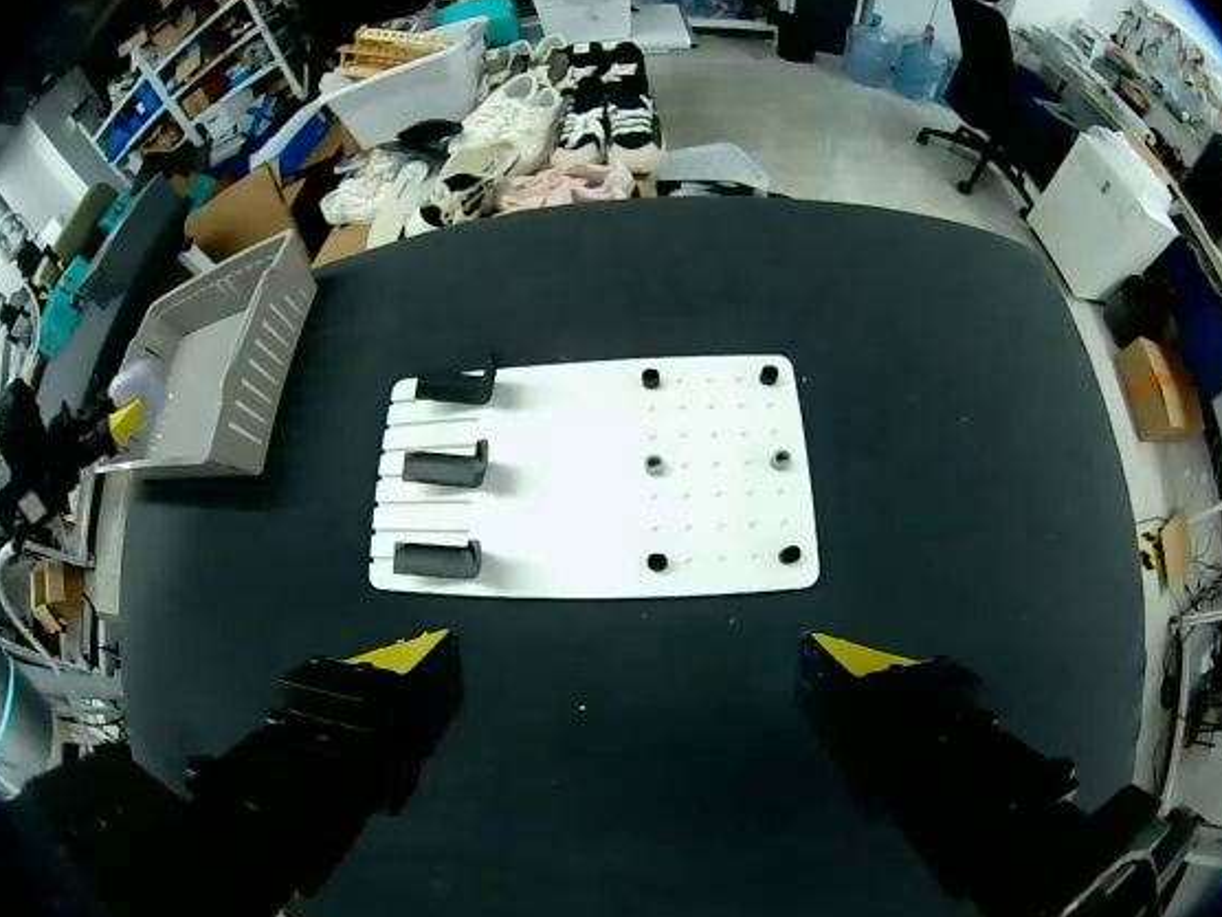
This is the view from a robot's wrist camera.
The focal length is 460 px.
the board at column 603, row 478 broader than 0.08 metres Yes.
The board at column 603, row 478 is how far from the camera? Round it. 0.29 metres.
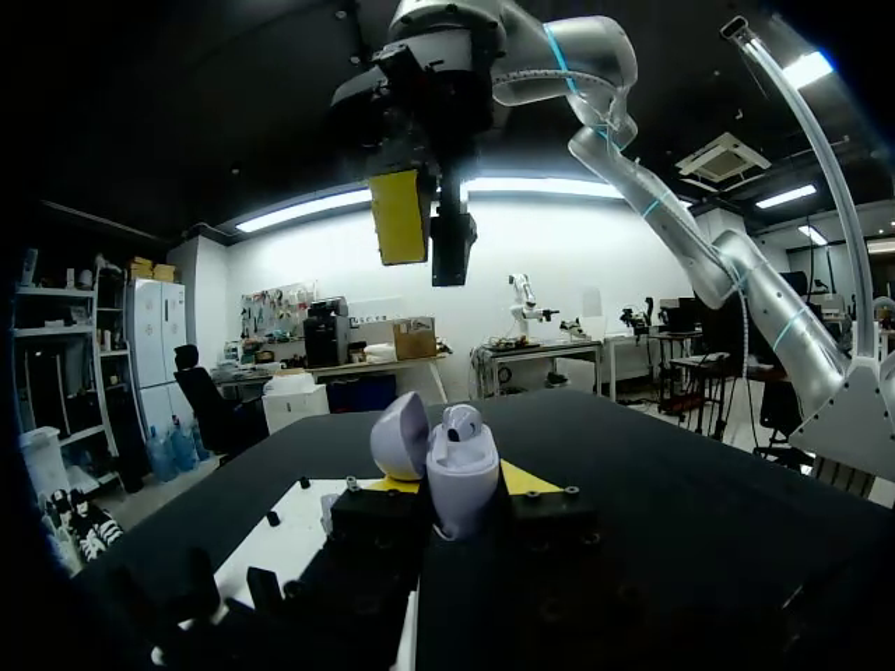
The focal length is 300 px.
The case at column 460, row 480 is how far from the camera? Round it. 0.09 metres.
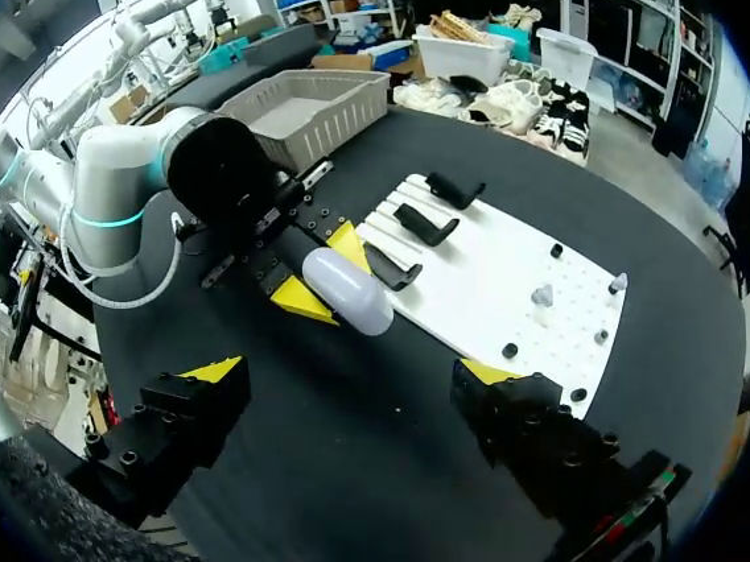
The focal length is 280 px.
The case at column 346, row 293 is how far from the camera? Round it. 0.13 metres.
